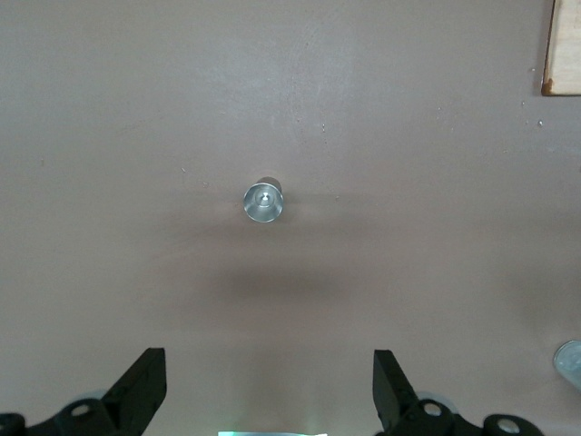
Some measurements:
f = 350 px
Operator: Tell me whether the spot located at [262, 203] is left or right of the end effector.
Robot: left
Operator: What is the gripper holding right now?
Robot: Nothing
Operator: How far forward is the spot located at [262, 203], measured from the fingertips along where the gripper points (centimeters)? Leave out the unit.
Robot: 26.8
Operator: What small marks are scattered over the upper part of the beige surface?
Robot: Small clear droplets or specks
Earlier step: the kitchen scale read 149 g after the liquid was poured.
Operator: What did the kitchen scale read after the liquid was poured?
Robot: The kitchen scale read 149 g.
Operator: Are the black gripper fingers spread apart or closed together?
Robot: Spread apart
